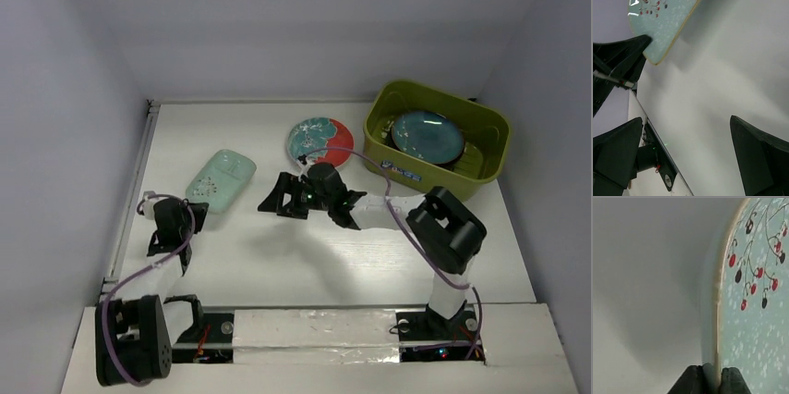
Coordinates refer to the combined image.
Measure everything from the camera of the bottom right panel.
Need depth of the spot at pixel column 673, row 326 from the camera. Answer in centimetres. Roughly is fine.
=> 21
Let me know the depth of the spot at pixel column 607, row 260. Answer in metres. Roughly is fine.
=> 0.18
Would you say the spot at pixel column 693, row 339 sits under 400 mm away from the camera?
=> Yes.
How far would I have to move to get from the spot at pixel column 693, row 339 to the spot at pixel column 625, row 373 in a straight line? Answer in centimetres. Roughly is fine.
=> 5
